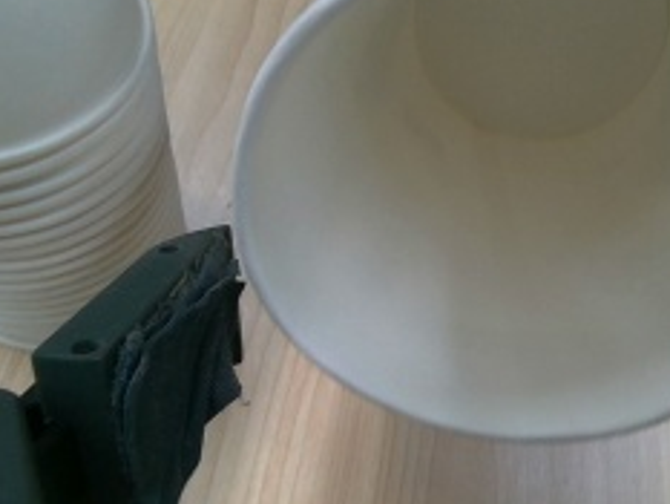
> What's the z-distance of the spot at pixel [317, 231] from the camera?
9.1 cm
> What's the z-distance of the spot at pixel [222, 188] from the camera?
23.7 cm
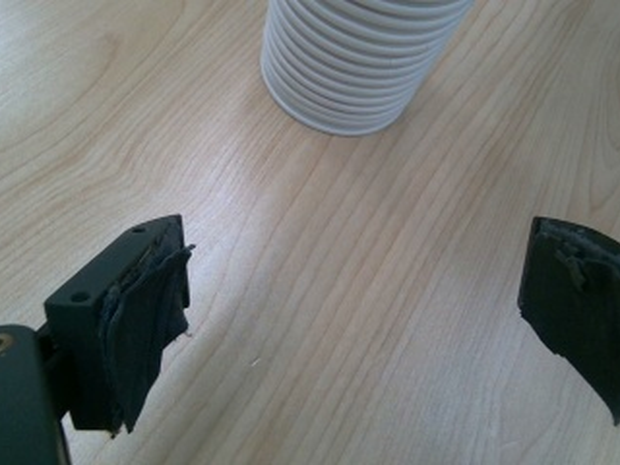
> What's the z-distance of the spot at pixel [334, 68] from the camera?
15.2 cm
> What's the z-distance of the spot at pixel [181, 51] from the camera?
18.6 cm
